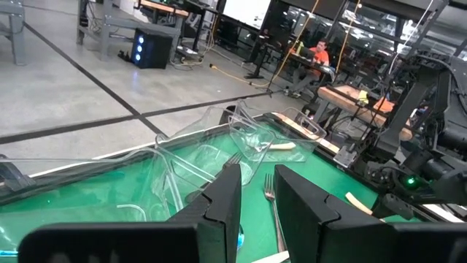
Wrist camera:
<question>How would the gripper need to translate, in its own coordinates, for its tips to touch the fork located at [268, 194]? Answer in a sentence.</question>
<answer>In the end effector's own frame, reaching the fork located at [268, 194] takes a move of 5.9 cm to the right, 24.6 cm down and 34.4 cm forward.</answer>
